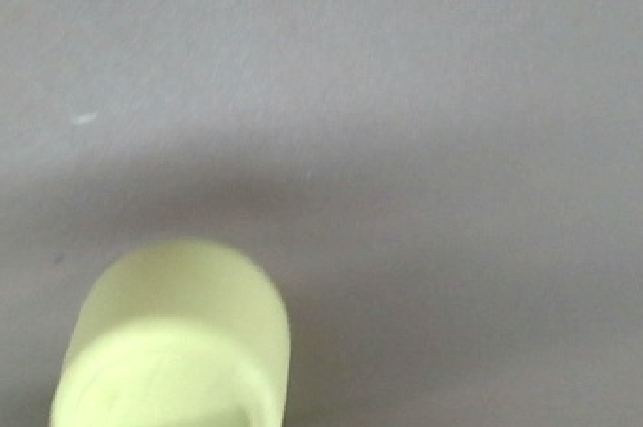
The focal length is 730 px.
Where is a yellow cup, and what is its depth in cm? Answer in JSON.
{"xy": [171, 395], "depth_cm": 17.6}
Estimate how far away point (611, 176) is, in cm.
25.6
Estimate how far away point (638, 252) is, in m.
0.261
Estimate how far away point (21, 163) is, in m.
0.250
